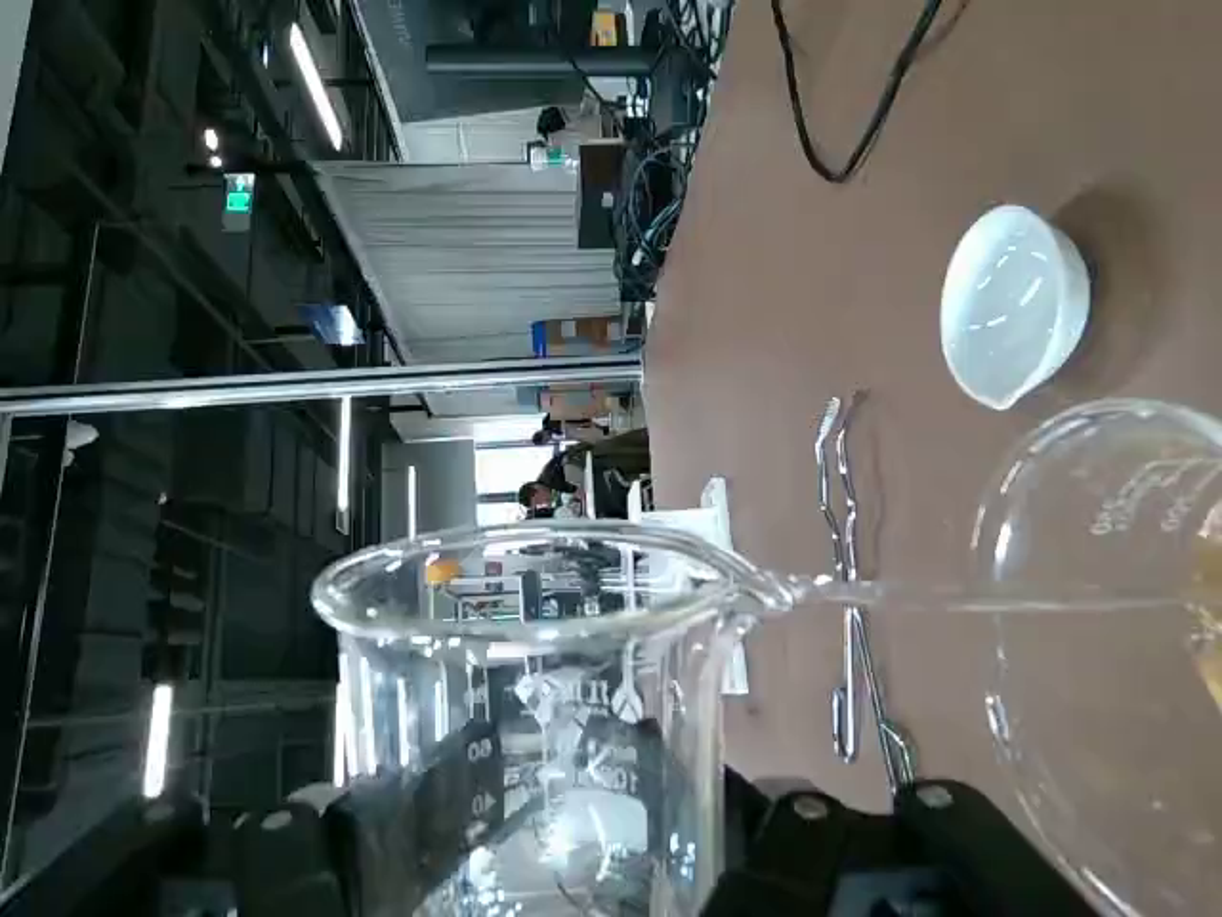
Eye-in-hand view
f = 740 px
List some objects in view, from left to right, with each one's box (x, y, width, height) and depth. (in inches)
1. white plastic stand: [628, 476, 120, 219], 30.3 in
2. black cable: [771, 0, 170, 183], 13.3 in
3. metal tongs: [815, 392, 100, 403], 18.2 in
4. white ceramic bowl: [941, 204, 149, 207], 9.9 in

